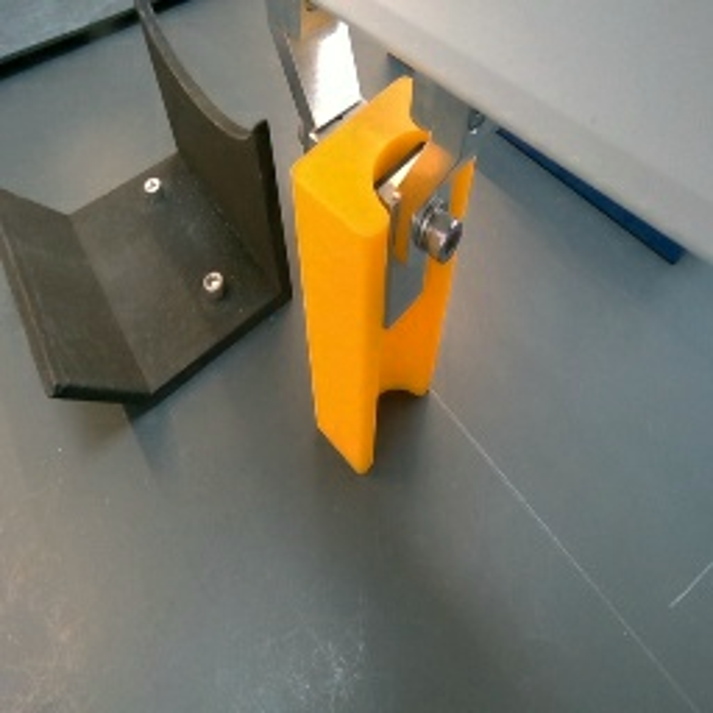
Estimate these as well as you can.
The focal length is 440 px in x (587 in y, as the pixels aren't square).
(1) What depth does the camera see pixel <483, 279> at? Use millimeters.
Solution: 228 mm.
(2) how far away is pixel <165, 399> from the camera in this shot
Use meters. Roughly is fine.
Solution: 0.20 m.
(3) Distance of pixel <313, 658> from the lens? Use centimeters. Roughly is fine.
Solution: 15 cm.
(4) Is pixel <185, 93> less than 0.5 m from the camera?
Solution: Yes.
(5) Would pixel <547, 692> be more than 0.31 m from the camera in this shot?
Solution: No.
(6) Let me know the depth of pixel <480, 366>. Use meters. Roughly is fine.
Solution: 0.20 m.
